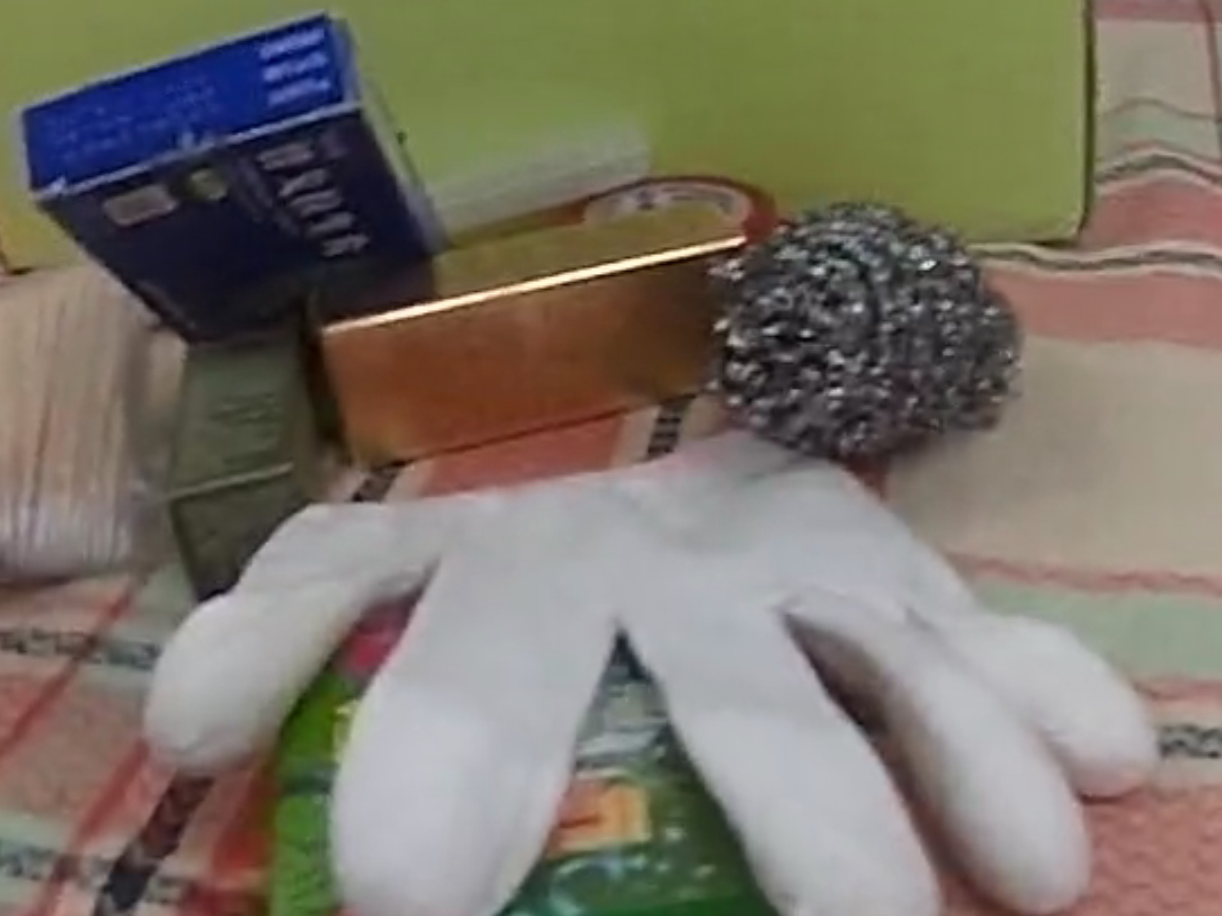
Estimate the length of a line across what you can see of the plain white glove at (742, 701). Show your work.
Real span ≈ 13.1 cm
Endpoints: (155, 675), (1149, 720)
Span in the image = √((1149 - 155)² + (720 - 675)²) = 995 px
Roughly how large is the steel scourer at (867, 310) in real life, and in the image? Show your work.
Real span ≈ 4.4 cm
Endpoints: (855, 473), (875, 209)
Span in the image = √((875 - 855)² + (473 - 209)²) = 265 px
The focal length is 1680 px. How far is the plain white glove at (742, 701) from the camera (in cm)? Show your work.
Depth = focal length × real span / span in the image = 1680 × 13.1 / 995 = 22.1 cm
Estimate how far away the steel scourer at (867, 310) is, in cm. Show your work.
Depth = focal length × real span / span in the image = 1680 × 4.4 / 265 = 27.9 cm
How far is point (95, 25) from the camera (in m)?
0.367
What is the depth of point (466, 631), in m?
0.209
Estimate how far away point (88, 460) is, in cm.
29.0
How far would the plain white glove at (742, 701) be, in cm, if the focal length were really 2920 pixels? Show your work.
Depth = focal length × real span / span in the image = 2920 × 13.1 / 995 = 38.4 cm
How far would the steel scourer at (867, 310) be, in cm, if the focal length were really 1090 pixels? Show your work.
Depth = focal length × real span / span in the image = 1090 × 4.4 / 265 = 18.1 cm
